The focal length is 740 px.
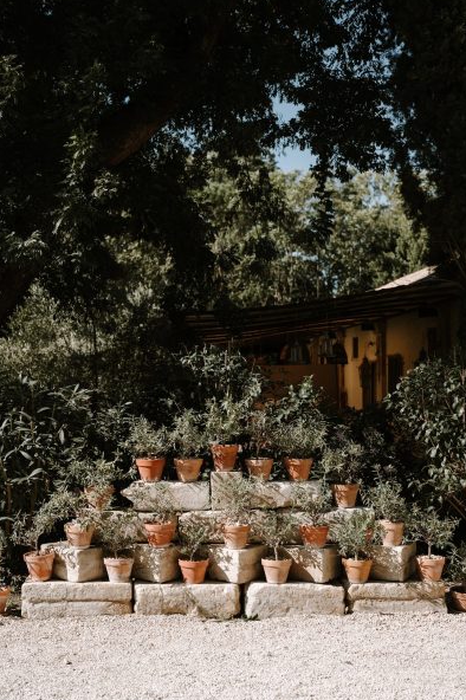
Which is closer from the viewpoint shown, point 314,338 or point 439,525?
point 439,525

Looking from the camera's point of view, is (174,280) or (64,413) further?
(174,280)

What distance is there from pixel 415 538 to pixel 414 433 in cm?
90

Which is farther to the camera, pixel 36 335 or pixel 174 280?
pixel 36 335

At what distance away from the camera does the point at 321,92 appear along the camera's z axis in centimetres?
899

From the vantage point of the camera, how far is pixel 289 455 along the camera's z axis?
5.99 meters

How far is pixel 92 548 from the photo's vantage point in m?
5.65

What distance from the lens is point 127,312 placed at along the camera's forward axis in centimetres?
1358

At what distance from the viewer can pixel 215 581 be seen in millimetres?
5630

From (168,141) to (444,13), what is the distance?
4.26m

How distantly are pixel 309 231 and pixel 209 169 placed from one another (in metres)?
1.94

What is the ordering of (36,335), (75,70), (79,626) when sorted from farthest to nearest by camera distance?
(36,335)
(75,70)
(79,626)

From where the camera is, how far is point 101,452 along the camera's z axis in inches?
246

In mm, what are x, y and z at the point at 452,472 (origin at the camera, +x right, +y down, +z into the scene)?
(1696, 946, 5756)

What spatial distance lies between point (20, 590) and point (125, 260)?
39.6 ft

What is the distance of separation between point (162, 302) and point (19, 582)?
5.04 meters

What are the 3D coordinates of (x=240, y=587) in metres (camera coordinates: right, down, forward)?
(0.06, 1.78, 5.60)

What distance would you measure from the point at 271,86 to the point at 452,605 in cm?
605

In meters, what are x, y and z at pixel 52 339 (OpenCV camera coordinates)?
(-3.45, -0.19, 14.26)

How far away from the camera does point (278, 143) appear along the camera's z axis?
30.9 ft

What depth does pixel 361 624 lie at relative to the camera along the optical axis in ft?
17.1

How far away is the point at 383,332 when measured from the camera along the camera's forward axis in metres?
14.2

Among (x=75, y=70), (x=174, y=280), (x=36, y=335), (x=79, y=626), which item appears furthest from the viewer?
(x=36, y=335)
